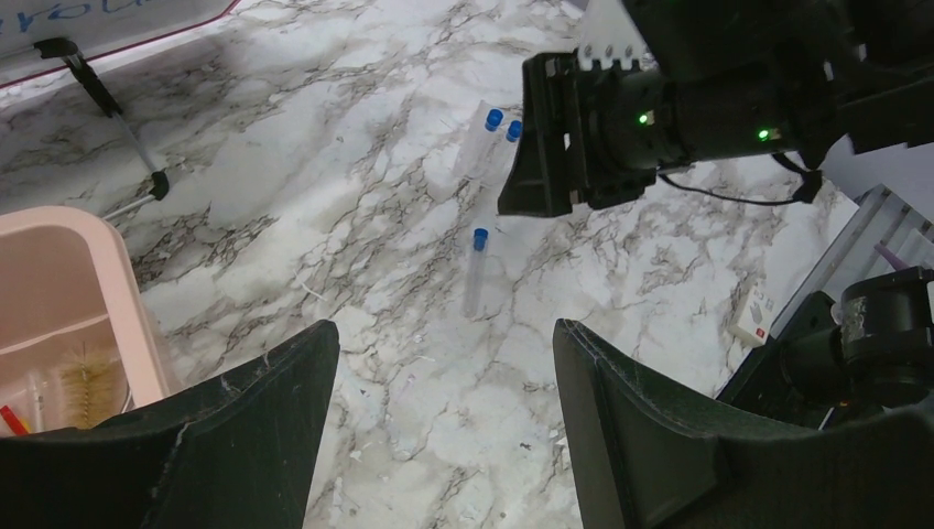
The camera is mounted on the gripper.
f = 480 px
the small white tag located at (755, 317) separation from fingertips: 41.9 centimeters
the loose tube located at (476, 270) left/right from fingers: Right by 1.3 centimeters
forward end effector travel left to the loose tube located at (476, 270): 19.8 centimeters
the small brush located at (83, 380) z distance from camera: 33.1 centimeters
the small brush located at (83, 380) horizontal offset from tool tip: Left by 26.5 centimeters
